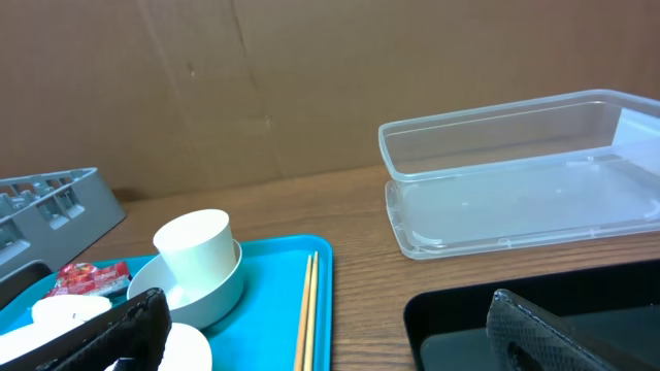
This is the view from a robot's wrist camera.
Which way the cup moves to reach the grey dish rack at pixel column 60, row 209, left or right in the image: left.
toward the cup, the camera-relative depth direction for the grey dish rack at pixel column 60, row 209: closer
